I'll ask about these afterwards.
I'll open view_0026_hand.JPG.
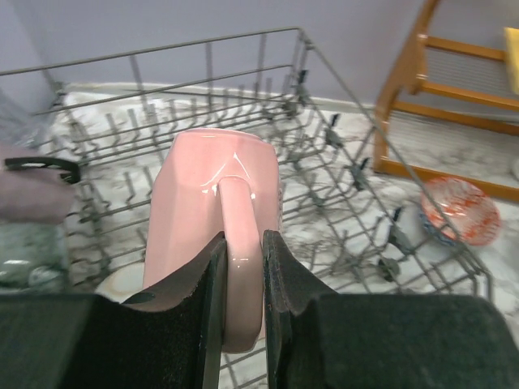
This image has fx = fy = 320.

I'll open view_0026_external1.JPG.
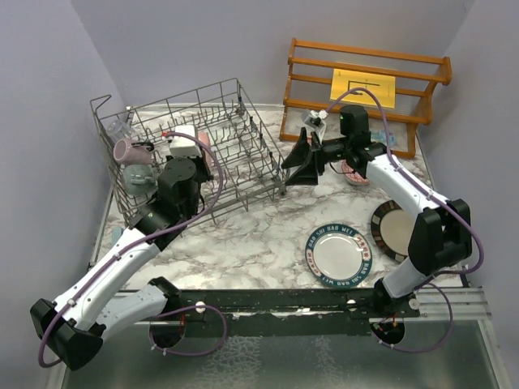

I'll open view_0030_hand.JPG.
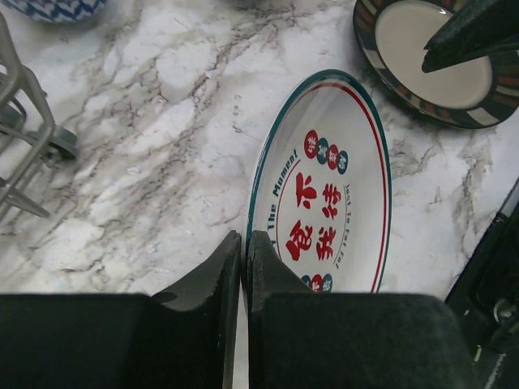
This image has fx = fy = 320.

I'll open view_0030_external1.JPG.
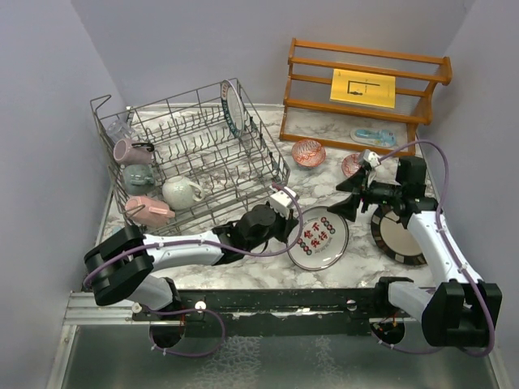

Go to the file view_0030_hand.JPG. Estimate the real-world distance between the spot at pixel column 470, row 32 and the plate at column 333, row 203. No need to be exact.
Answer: ~15 cm
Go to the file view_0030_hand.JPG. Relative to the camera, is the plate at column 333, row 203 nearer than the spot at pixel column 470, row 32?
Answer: Nope
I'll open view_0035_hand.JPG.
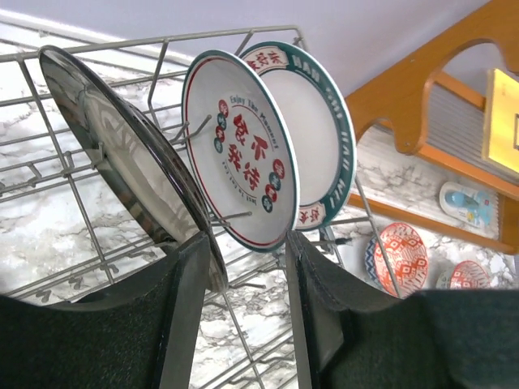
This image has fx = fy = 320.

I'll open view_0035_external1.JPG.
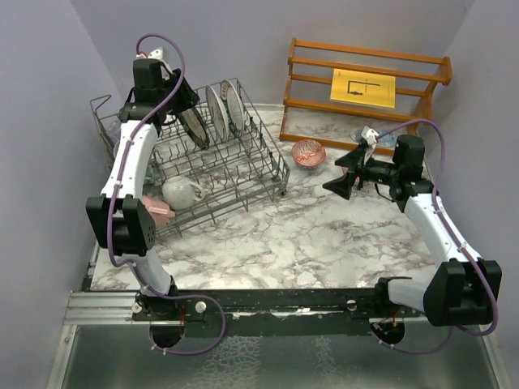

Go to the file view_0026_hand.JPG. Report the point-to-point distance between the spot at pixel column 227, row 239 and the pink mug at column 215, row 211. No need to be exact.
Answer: ~3 cm
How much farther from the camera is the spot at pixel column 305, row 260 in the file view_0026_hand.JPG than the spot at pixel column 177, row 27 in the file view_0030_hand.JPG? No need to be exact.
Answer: 14 cm
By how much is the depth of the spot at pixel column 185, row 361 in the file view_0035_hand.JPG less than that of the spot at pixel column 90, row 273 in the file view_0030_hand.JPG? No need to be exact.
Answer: 13 cm
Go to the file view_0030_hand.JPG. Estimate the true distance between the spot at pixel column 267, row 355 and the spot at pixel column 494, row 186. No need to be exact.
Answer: ~41 cm
